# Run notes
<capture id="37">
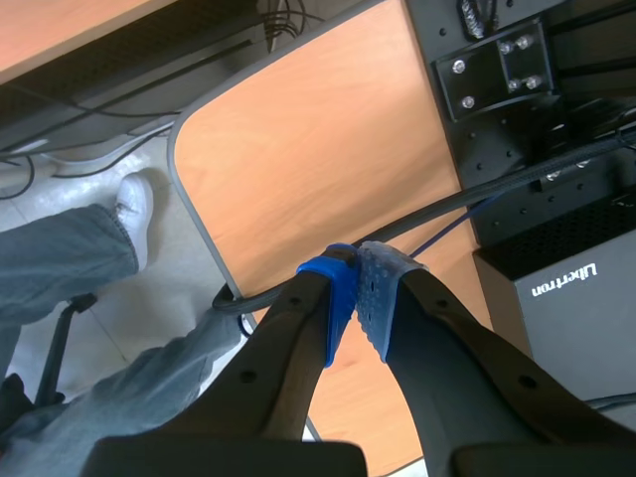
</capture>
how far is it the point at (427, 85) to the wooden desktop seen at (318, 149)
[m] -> I get 0.111 m.
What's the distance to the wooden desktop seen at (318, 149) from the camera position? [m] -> Approximately 0.350 m.
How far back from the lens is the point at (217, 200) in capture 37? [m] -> Roughly 0.357 m.
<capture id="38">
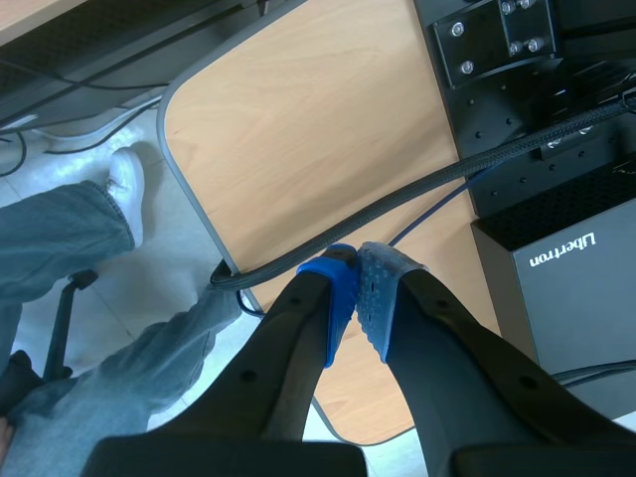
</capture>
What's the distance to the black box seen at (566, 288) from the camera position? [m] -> I'd estimate 0.342 m.
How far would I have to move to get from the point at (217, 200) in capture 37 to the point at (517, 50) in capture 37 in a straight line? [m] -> Straight line: 0.276 m.
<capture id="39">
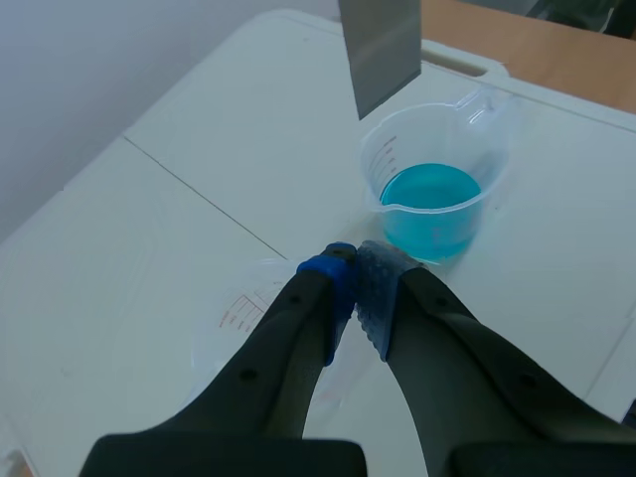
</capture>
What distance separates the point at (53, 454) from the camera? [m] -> It's roughly 0.306 m from the lens.
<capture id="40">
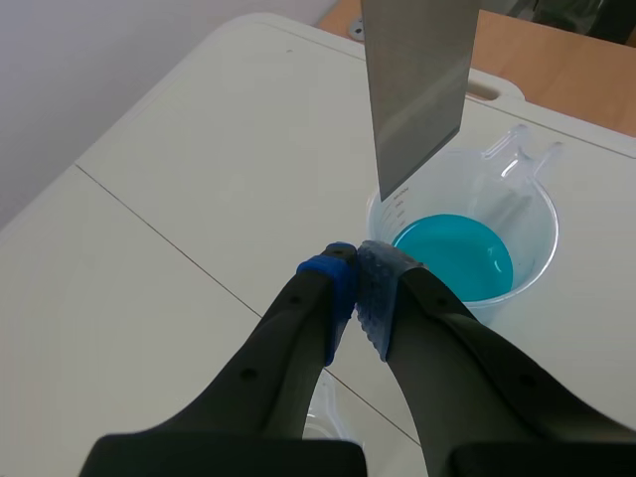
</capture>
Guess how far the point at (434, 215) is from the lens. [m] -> It's roughly 0.264 m from the lens.
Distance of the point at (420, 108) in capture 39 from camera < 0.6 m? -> Yes
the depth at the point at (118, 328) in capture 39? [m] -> Roughly 0.349 m.
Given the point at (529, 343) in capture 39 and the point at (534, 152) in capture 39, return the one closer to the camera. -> Should be the point at (529, 343) in capture 39.
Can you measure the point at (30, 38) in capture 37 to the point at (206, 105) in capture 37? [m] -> Around 0.148 m.
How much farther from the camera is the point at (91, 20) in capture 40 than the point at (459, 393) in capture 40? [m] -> Estimated 0.402 m.
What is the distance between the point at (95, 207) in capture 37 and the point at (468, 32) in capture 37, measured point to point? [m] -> It's about 0.910 m.
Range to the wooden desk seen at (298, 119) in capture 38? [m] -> 0.338 m or so.
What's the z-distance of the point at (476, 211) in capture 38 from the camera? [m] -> I'd estimate 0.385 m.
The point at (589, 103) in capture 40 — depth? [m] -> Depth: 0.569 m.
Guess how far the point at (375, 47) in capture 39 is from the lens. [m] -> Its depth is about 0.176 m.
